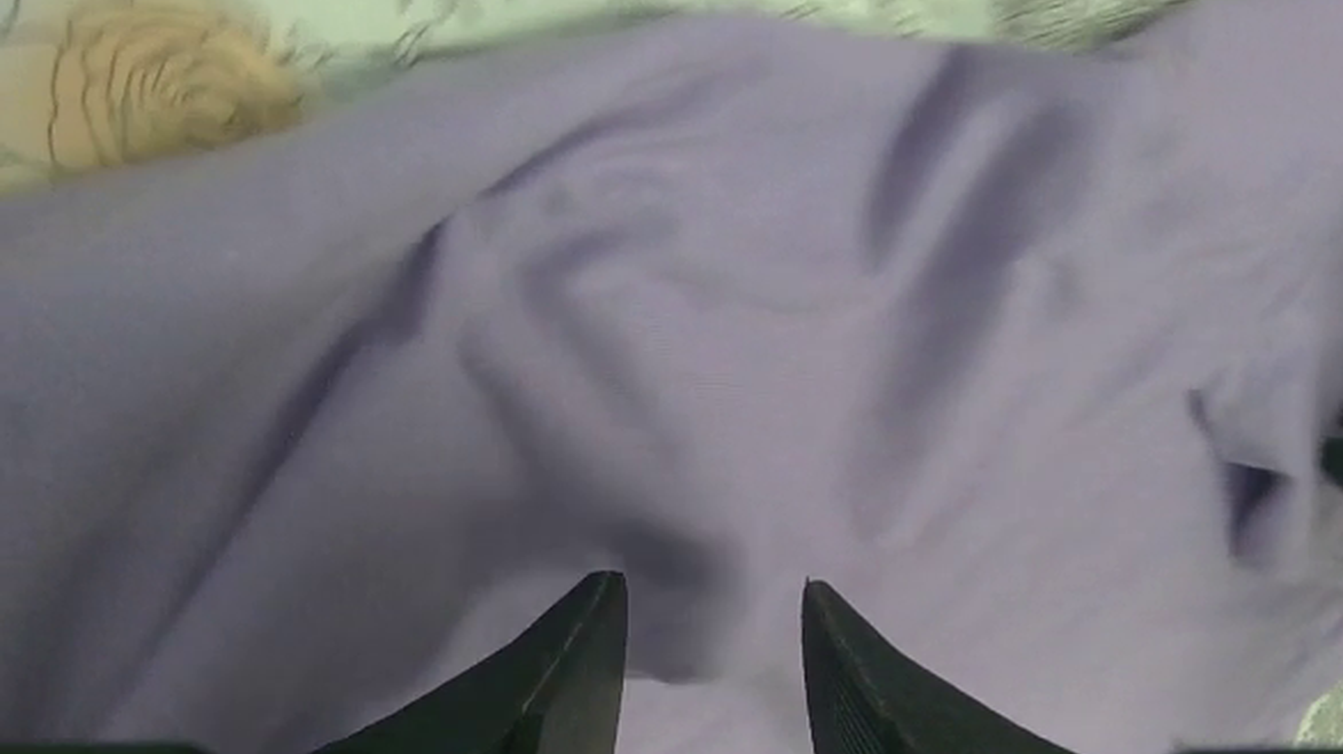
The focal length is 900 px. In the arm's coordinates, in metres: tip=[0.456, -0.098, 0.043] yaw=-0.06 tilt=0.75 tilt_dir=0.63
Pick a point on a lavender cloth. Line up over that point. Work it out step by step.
Lavender cloth: at (729, 310)
Going straight down, the gripper lands at: (640, 547)
Error right in the picture ≈ 0.019 m
Error up in the picture ≈ 0.041 m
Picture right, in the arm's axes = (cos(yaw), sin(yaw)) = (cos(-0.06), sin(-0.06)) = (0.998, -0.060)
Picture up, in the arm's axes = (-sin(yaw), cos(yaw)) = (0.060, 0.998)
Move = error right × picture right + error up × picture up = 0.019 × (0.998, -0.060) + 0.041 × (0.060, 0.998) = (0.021, 0.040) m
Target = tip + move = (0.456, -0.098) + (0.021, 0.040) = (0.477, -0.058) m
Distance to move = √(0.021² + 0.040²) = 0.045 m
Lined up before moving (within 0.02 m)? 0.045 ≥ 0.02, so no
